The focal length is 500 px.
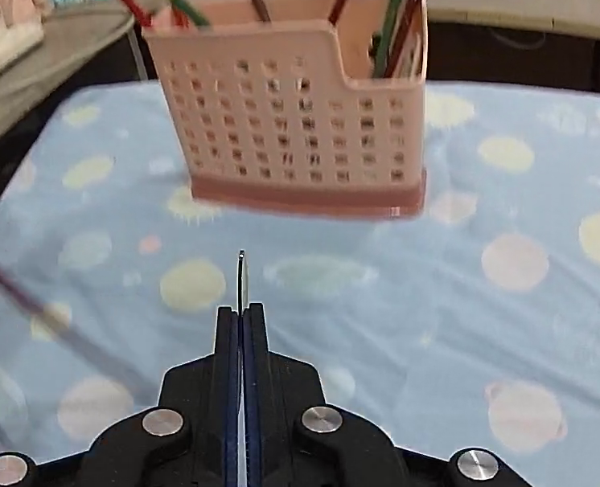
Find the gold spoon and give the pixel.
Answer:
(240, 279)

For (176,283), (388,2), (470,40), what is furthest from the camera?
(470,40)

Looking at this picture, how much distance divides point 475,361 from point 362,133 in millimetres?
157

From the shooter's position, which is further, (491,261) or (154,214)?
(154,214)

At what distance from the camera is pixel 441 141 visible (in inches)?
16.11

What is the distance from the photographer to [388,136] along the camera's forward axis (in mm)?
313

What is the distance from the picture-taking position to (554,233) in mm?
320

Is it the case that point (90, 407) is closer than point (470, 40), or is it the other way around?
point (90, 407)

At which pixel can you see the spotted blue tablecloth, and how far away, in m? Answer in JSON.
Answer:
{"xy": [597, 303], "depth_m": 0.274}

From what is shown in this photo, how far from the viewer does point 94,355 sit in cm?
29.4

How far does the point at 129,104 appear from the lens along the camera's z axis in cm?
53.3

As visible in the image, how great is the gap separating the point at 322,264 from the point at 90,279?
16.9 cm

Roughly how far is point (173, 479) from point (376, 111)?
0.267 m

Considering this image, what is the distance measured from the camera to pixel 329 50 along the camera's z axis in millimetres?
274

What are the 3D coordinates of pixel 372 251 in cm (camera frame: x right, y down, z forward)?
(4.9, 0.6, 33.2)

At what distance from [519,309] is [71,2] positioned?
0.817 metres

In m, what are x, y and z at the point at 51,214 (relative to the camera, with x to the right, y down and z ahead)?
(-0.218, -0.023, 0.402)

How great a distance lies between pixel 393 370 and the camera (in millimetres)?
268

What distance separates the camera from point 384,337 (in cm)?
28.4
